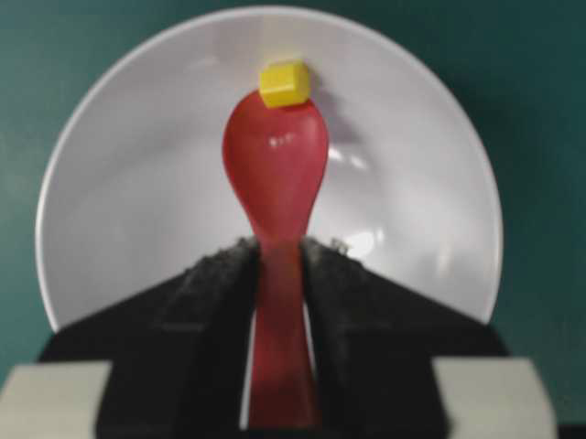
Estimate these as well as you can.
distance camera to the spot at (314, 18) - 8.2 in
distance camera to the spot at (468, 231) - 8.3 in
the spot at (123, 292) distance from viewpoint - 9.1 in
